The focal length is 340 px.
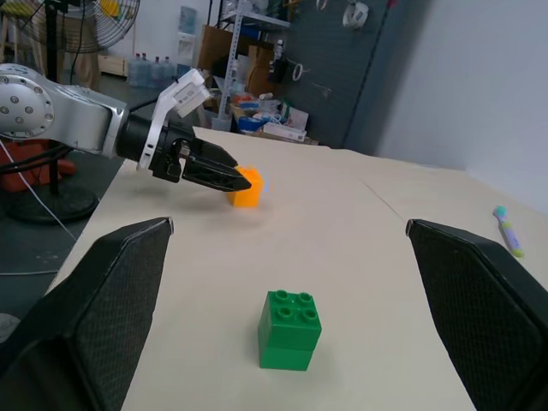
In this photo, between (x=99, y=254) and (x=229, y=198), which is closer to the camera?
(x=99, y=254)

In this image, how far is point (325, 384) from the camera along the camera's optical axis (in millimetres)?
218

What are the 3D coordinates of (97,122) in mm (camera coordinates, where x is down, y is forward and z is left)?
(-81, 324, 166)

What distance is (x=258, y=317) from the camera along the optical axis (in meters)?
0.26

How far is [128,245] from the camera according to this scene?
72 millimetres

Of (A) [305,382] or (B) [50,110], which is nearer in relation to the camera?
(A) [305,382]

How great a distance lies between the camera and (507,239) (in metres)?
0.52

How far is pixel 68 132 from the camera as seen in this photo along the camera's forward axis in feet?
1.03

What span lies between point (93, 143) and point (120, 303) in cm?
31.1

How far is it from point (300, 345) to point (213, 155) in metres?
0.23

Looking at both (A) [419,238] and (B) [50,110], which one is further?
(B) [50,110]

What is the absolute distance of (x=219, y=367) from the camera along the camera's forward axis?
213mm

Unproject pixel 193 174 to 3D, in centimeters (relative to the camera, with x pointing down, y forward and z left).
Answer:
(-3.3, 35.5, 7.8)

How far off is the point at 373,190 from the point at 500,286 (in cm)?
54.8

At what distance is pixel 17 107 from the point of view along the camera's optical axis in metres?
0.28

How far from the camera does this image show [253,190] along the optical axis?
40.2cm

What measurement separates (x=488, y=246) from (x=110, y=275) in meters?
0.08

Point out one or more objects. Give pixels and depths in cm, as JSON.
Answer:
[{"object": "green cube", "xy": [290, 330], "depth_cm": 20.1}]
